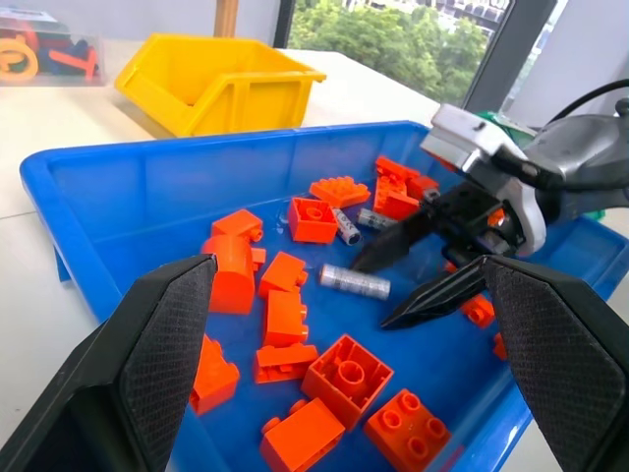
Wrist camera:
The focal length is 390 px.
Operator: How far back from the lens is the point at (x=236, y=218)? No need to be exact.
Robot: 26cm
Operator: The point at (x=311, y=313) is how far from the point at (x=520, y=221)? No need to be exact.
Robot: 14cm
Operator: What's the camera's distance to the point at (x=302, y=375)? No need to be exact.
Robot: 19cm
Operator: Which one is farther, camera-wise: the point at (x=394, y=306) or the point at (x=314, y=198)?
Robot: the point at (x=314, y=198)
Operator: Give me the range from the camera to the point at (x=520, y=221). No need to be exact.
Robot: 23cm
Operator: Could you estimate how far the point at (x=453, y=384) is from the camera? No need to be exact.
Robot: 22cm
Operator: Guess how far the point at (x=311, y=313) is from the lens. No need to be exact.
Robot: 23cm
